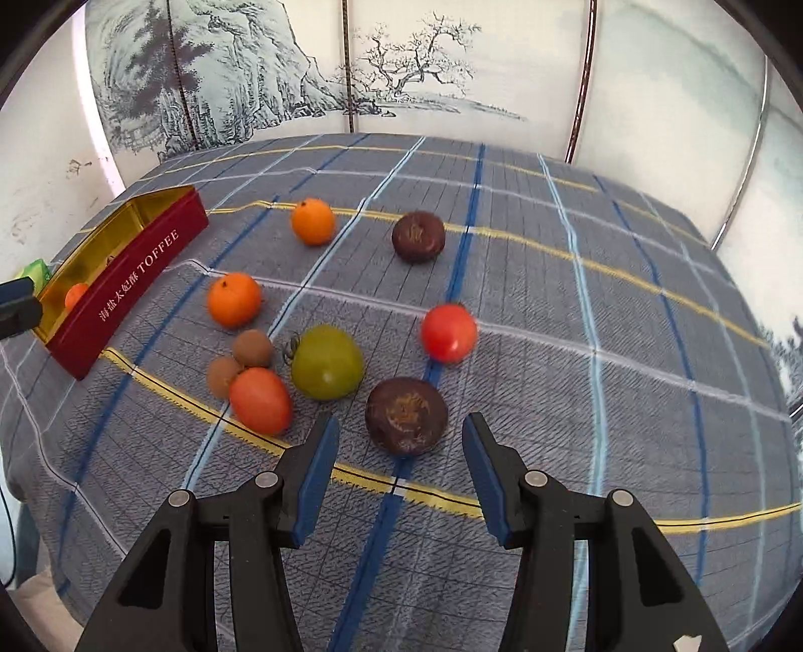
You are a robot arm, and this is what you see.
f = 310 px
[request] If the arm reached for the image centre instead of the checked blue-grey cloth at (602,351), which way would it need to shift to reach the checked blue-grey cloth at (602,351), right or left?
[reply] Right
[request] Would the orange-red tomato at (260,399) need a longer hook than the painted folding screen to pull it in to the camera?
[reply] No
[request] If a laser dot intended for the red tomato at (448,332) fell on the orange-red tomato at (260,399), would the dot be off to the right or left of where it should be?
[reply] Left
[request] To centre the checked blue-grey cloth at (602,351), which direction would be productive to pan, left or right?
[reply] Right
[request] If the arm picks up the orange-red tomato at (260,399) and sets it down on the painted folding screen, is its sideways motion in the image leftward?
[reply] No
